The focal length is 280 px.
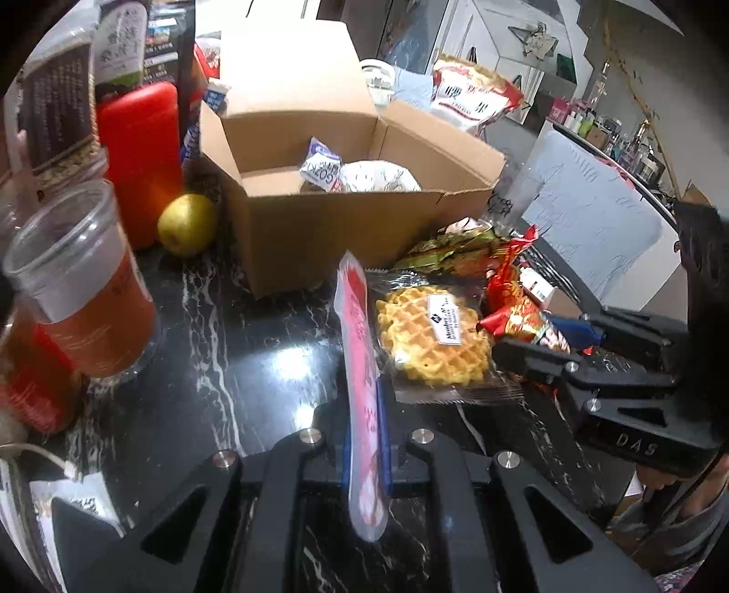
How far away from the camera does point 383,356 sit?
0.186 metres

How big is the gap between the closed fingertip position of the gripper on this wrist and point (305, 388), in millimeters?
56

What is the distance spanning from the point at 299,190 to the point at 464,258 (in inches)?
8.59

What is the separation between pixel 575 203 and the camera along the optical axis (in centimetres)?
56.8

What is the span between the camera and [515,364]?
134 mm

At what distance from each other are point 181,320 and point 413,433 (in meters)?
0.183

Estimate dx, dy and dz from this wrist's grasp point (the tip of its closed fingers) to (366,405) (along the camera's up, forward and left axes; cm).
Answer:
(0.0, -3.4, -0.1)

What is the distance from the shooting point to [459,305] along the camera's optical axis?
20.6 cm

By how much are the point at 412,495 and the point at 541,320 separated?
12.3 centimetres

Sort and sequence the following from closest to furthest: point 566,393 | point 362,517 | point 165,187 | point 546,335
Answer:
point 362,517
point 566,393
point 546,335
point 165,187

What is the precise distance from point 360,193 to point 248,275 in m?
0.101

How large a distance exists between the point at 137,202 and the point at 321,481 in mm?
253

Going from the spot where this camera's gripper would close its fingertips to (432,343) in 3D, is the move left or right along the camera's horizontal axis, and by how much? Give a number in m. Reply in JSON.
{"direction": "right", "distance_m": 0.046}

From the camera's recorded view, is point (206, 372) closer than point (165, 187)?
Yes

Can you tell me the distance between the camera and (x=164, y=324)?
0.171 meters

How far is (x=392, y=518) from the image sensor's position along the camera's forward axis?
0.414ft

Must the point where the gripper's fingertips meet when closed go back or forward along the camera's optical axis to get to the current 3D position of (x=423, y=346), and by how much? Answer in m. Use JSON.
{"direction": "forward", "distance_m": 0.046}

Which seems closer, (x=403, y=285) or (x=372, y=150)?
(x=403, y=285)

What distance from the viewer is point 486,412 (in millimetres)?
183

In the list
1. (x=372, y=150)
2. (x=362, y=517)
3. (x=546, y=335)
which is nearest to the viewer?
(x=362, y=517)

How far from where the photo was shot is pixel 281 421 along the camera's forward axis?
0.153 metres

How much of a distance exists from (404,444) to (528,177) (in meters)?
0.310

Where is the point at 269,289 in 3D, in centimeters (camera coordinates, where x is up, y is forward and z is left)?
(1.4, 20.3, 7.1)

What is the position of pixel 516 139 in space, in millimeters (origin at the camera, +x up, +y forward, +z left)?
(1346, 1685, -1225)

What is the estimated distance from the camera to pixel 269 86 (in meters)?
0.274

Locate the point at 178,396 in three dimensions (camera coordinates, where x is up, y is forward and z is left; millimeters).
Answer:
(-56, 144, 117)

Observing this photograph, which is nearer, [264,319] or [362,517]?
[362,517]
